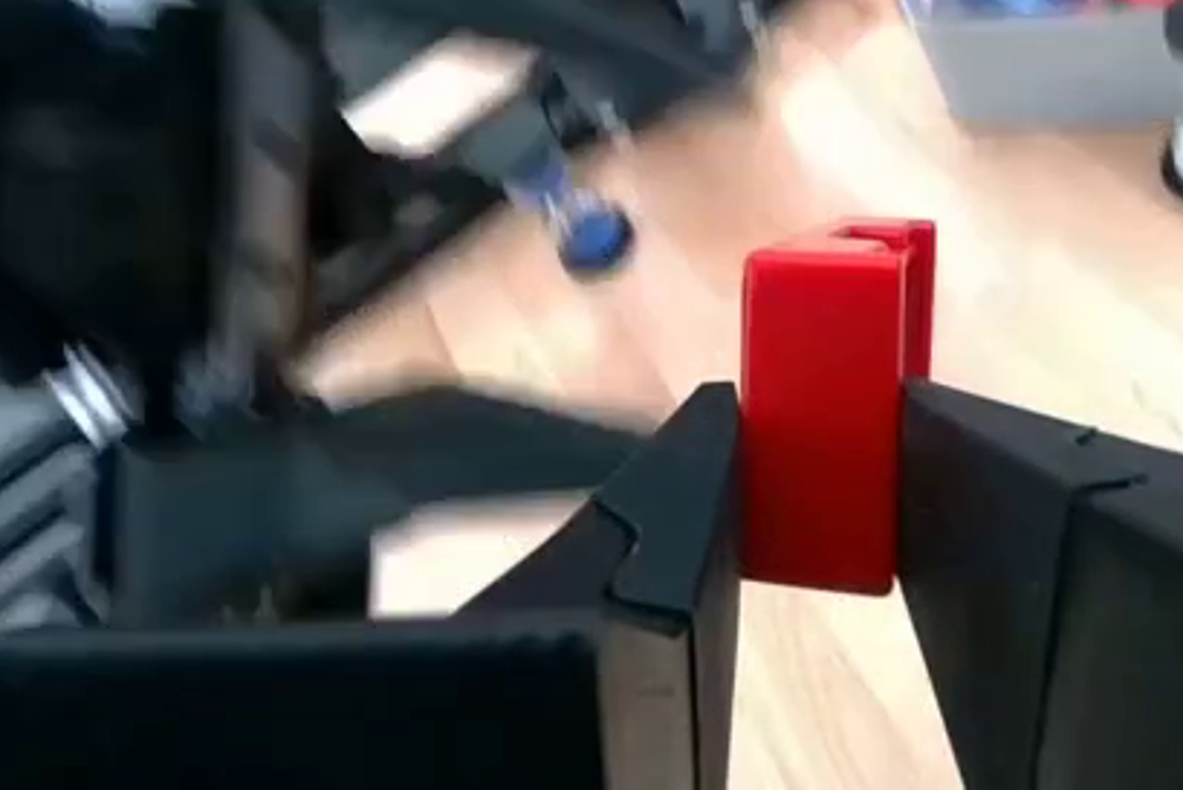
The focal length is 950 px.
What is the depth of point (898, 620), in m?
0.377
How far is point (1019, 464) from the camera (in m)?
0.069
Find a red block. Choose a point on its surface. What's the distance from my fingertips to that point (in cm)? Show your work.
Where the fingertips would meet: at (822, 427), depth ≈ 10.9 cm
Red block: at (840, 285), depth ≈ 9.4 cm
Ahead = object depth - fingertip depth = 9.4 - 10.9 = -1.5 cm
Right of the fingertips ≈ 0.0 cm
Down from the fingertips ≈ -1.7 cm
Distance = √(ahead² + right² + down²) = √((-1.5)² + 0.0² + (-1.7)²) = 2.3 cm
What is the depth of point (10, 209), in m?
0.139
